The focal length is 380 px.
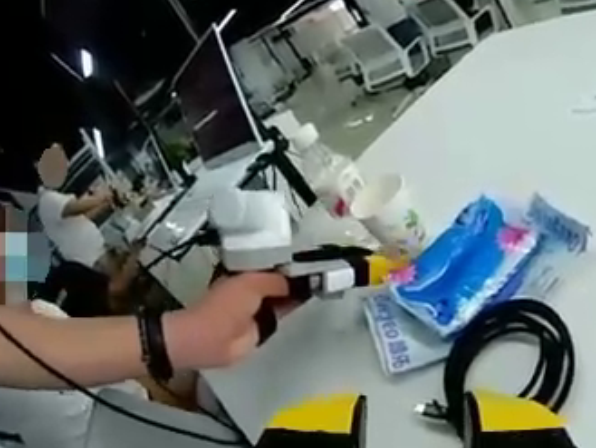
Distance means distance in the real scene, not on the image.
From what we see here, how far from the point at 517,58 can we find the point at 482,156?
422 mm

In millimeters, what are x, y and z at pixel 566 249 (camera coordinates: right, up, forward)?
(213, -22, 252)

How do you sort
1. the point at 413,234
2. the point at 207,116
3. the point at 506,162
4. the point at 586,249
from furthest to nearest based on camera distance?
the point at 207,116
the point at 506,162
the point at 413,234
the point at 586,249

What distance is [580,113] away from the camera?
1.303ft

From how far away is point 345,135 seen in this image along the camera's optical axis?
3.83m

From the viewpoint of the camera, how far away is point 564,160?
35.5 cm

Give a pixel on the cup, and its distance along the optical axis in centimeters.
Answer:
(390, 207), 38.2 centimeters

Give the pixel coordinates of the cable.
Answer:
(504,343)

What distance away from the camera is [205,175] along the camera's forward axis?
0.90 m

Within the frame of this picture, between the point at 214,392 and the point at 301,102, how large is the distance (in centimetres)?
524.7

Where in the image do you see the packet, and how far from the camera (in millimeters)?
[468,260], 311 millimeters

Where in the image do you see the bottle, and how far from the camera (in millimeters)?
(330, 176), 430 millimeters

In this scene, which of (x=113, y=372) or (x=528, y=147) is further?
(x=528, y=147)

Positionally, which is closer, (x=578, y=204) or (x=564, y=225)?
(x=564, y=225)

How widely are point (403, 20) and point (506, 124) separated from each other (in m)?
2.89

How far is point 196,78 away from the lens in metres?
0.74

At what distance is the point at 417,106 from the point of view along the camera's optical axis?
0.82m

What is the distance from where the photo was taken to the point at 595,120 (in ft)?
1.20

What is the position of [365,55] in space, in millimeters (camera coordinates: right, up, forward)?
(529, 1492, 3122)

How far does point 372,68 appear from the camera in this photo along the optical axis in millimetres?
3128

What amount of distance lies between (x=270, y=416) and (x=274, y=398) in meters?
0.02
